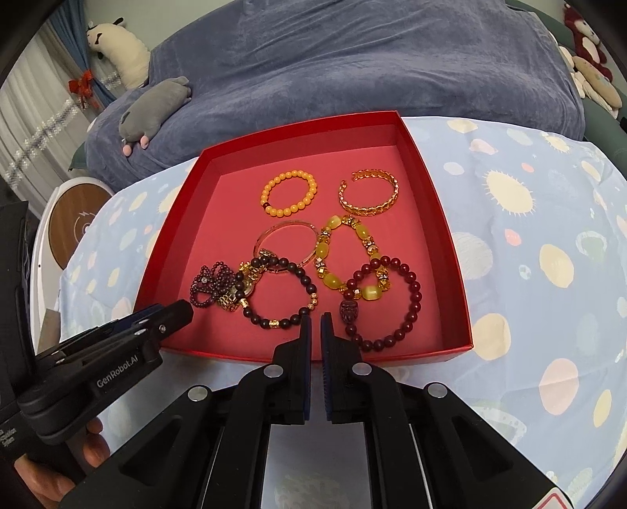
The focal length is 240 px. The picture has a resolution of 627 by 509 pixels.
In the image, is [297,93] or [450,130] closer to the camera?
[450,130]

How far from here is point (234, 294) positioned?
19.4 centimetres

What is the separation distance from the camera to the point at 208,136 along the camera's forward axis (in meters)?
0.714

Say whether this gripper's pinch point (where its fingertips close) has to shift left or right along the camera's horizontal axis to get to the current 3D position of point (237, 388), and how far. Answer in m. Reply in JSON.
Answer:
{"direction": "left", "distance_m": 0.025}

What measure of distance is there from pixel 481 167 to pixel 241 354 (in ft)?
0.998

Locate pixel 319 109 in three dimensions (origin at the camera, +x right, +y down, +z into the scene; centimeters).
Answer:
(1.3, -46.5, 63.0)

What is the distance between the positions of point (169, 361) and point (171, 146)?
2.919 ft

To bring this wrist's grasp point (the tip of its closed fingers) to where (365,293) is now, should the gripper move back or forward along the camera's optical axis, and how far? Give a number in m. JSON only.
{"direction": "forward", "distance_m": 0.042}

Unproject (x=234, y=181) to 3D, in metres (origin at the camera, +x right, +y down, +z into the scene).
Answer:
(-0.104, -0.106, 0.289)

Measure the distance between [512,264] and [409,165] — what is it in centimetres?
13.3

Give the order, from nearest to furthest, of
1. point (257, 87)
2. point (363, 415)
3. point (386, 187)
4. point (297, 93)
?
point (363, 415) < point (386, 187) < point (297, 93) < point (257, 87)

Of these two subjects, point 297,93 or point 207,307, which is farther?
point 297,93

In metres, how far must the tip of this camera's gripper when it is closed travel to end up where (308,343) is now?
0.034

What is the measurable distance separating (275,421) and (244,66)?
49.81 inches

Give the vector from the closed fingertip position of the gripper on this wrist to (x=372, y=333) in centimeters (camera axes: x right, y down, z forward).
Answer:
(3.8, 1.1, 2.9)

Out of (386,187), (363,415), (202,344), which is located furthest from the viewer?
(386,187)

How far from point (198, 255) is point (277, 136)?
16.4 centimetres

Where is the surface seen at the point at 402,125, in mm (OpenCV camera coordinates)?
(90, -141, 209)

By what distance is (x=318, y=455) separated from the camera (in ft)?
0.397

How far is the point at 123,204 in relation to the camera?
1.310ft

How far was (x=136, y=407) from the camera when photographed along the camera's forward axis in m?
0.161

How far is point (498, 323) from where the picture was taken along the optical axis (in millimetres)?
134

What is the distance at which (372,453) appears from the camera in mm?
48

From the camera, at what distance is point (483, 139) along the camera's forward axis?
236mm

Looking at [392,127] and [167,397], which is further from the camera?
[392,127]

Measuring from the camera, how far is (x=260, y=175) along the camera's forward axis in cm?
28.1

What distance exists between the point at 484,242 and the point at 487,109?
2.326 feet
